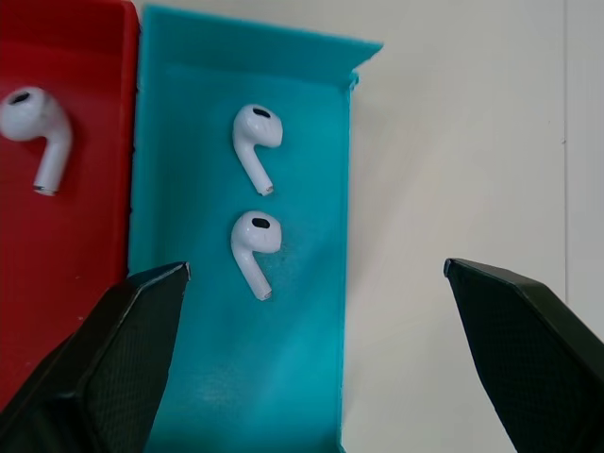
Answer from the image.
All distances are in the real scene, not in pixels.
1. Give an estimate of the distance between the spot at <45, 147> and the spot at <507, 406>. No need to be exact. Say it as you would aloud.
Nineteen centimetres.
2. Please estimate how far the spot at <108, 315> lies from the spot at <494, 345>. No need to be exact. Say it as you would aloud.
Eight centimetres.
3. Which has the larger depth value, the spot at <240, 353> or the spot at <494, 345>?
The spot at <240, 353>.
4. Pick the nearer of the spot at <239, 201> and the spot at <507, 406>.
The spot at <507, 406>.
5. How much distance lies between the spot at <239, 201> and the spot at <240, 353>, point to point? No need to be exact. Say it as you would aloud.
Eight centimetres.
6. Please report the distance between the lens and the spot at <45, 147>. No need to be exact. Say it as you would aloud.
Sixteen centimetres.
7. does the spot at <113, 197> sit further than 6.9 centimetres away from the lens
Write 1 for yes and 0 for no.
1
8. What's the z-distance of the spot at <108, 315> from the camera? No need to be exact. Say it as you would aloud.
Seven centimetres.
